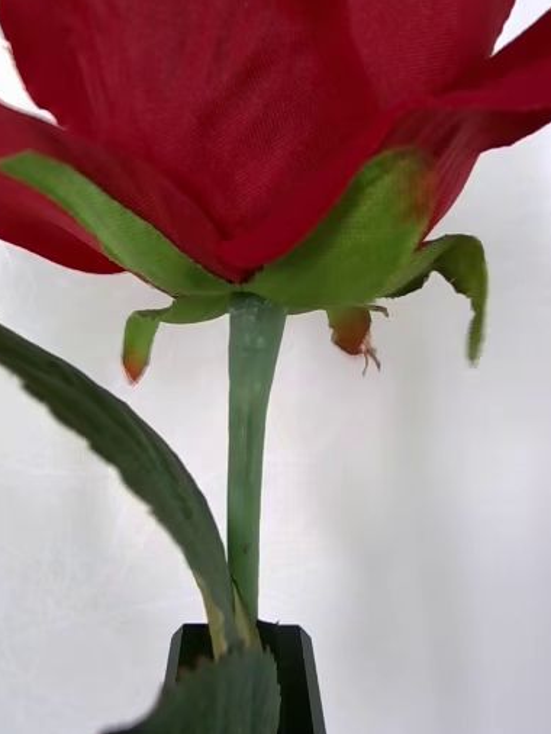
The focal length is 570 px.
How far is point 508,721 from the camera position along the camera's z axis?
0.188m

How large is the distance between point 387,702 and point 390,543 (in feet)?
0.177

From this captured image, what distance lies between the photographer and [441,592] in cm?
18.3

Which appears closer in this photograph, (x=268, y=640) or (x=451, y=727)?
(x=268, y=640)

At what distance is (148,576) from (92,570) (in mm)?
19

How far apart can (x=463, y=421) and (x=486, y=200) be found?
6.7 cm

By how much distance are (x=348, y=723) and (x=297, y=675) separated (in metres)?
0.121

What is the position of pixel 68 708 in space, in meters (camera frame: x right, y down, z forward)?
(-0.069, 0.115, 0.188)

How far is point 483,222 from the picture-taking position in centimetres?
17.1

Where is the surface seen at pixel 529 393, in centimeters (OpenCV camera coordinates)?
(7.7, 0.8, 17.7)

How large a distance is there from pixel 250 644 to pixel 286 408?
9.0 centimetres

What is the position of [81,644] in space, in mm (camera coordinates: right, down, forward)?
(-64, 92, 186)

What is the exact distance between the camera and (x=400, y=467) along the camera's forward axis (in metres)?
0.179

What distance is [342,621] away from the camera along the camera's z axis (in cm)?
18.4

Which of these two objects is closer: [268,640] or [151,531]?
[268,640]

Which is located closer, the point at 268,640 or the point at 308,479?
the point at 268,640

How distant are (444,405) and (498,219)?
58 millimetres

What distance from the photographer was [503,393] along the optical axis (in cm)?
17.7

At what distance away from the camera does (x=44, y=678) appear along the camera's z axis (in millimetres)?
187

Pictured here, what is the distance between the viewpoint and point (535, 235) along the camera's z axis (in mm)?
172

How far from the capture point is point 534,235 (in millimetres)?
172
